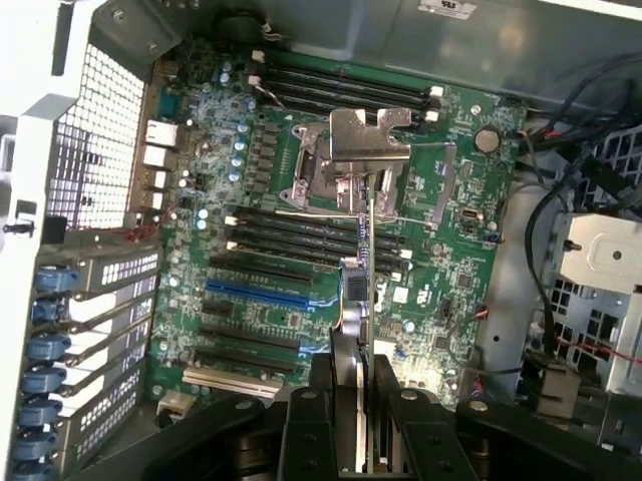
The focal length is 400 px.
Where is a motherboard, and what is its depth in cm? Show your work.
Position in the image: (257, 234)
Opposite edges: (161, 217), (492, 264)
Span in the image = √((492 − 161)² + (264 − 217)²) = 334 px
Physical span ≈ 28.8 cm
Distance = focal length × physical span / span in the image = 400 × 28.8 / 334 = 34.5 cm
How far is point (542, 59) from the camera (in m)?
0.263
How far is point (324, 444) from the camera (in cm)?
8.1
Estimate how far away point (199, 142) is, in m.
0.334
